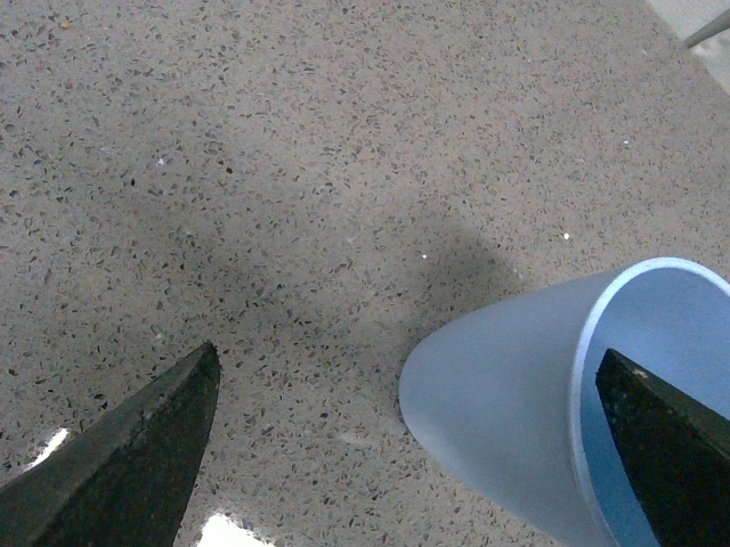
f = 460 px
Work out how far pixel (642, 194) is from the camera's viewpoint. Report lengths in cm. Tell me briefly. Roughly 27.7 cm.
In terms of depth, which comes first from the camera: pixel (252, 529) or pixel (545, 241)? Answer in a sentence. Pixel (252, 529) sits closer.
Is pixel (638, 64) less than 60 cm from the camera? yes
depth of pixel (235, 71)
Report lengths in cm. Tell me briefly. About 18.5 cm from the camera.
